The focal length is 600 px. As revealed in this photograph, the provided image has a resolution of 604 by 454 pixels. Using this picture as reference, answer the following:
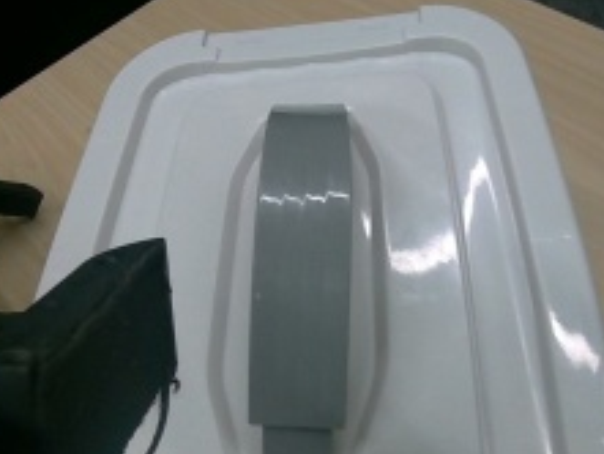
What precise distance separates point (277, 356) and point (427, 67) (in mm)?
142

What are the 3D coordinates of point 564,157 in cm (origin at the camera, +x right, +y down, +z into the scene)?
(16.1, -4.3, 35.0)

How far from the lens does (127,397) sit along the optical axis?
0.08m

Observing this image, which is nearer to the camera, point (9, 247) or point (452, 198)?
point (452, 198)

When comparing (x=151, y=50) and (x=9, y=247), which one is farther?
(x=9, y=247)

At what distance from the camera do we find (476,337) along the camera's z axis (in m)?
0.17

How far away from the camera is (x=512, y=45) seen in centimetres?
22.8

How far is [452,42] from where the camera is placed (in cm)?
23.3

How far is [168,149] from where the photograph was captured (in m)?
0.23

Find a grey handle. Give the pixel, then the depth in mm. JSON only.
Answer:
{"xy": [310, 280], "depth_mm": 147}

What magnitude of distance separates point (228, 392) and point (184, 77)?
14.0cm

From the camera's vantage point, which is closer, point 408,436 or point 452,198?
point 408,436

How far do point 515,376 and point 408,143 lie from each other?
0.09 meters

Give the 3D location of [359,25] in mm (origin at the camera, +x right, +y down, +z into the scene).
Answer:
(25, -85, 250)

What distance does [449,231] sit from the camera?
0.613 feet

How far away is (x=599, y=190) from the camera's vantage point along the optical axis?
0.33m

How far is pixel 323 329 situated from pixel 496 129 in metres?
0.11

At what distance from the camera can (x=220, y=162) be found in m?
0.22
